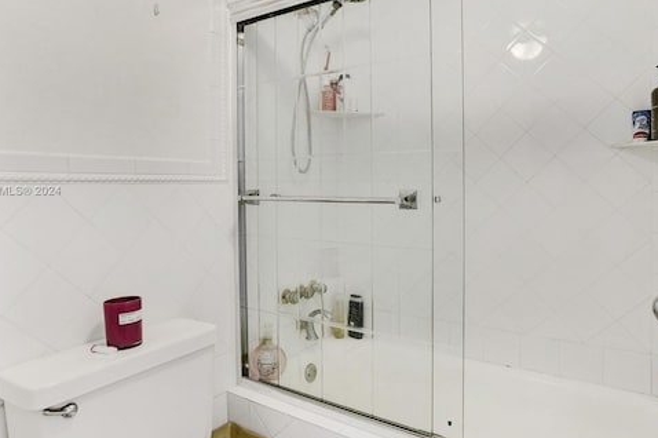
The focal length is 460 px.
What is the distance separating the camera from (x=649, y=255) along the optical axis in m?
1.70

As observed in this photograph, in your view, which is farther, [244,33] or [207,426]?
[244,33]

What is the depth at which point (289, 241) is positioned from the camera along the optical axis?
67.4 inches

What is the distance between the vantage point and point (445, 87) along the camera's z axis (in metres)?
1.64

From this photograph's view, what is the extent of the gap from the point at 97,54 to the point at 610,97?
178 centimetres

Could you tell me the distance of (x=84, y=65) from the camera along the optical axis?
1.29m

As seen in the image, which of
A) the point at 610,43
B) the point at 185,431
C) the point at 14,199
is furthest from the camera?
the point at 610,43

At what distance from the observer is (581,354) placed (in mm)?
1850

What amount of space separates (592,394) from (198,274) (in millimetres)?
1533

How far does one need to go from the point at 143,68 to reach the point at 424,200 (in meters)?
0.98

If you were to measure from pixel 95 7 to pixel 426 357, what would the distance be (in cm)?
144

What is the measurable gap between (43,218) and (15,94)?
1.06ft

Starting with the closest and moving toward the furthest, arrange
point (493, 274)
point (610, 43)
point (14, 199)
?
point (14, 199) → point (610, 43) → point (493, 274)

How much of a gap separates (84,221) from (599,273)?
180 cm

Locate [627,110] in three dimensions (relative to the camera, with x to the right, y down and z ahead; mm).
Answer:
(1100, -401, 1699)

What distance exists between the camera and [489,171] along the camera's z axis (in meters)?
1.99

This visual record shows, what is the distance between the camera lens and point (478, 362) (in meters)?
2.05

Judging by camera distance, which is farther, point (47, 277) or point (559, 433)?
point (559, 433)

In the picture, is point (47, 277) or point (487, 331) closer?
point (47, 277)

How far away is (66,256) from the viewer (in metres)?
1.28

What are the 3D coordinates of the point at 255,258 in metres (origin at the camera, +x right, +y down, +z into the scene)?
(-0.29, 0.15, 1.81)

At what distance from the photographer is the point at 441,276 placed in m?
1.45

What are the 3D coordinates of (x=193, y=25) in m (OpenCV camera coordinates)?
(-0.48, -0.69, 1.61)
